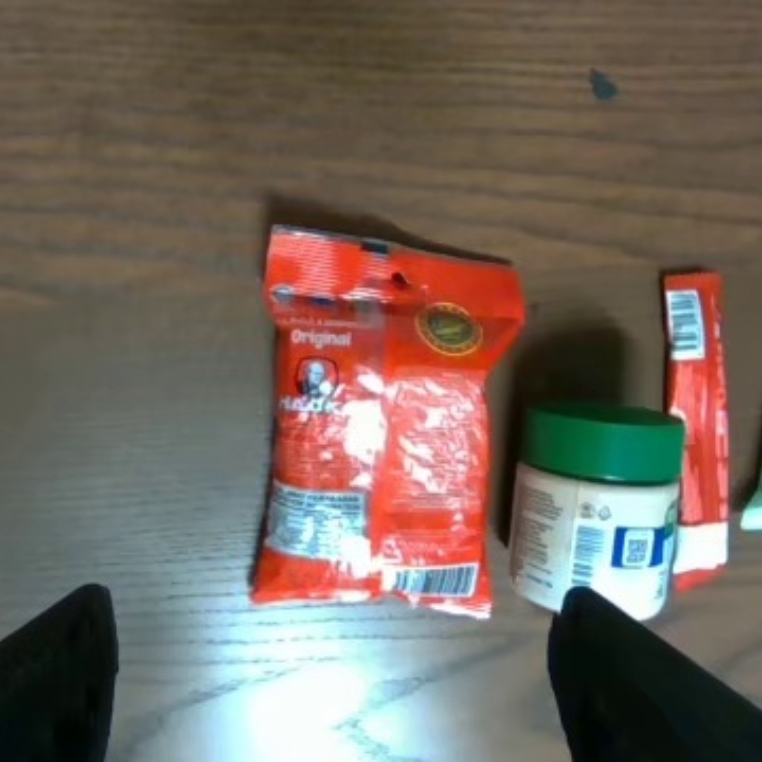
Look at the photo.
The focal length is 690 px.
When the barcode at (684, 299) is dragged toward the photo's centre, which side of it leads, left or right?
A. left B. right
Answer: A
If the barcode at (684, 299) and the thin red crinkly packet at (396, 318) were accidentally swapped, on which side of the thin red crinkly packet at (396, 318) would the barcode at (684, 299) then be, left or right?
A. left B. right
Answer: A
